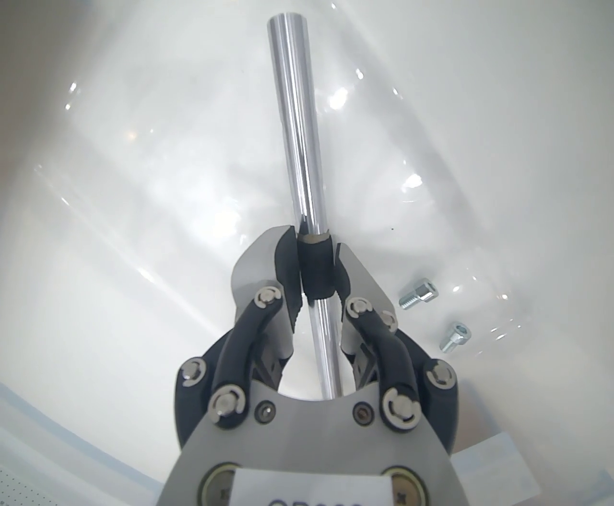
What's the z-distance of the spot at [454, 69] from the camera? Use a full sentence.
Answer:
The spot at [454, 69] sits 94mm from the camera.
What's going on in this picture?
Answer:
A robot gripper is positioned with its two fingers around the dark-banded part of a shiny metal rod, above a pale, glossy surface where a couple of loose metal fasteners lie.
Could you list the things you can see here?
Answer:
I can see a two-fingered robot gripper, a shiny metal rod with a dark band around it, two small metal bolts and a pale, glossy container surface beneath them.
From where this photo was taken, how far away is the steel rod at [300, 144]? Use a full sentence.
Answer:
By my estimate, the steel rod at [300, 144] is 103mm from the camera.
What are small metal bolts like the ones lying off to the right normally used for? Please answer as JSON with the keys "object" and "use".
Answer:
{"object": "bolt", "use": "fastening parts together"}
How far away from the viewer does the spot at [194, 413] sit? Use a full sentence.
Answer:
The spot at [194, 413] is at a depth of 64mm.
